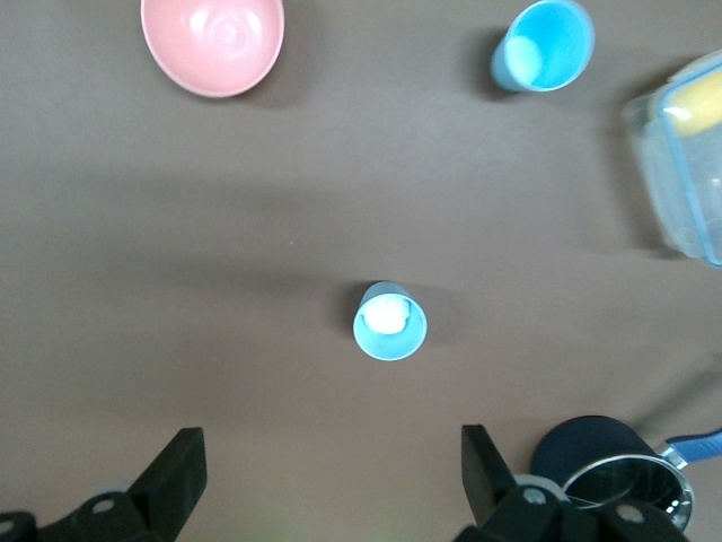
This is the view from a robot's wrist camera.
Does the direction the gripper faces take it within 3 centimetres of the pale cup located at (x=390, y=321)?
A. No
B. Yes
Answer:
A.
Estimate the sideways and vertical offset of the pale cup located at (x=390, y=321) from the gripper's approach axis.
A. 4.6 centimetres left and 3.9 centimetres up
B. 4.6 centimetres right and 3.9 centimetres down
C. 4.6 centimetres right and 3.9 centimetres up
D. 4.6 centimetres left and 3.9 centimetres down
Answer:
B.
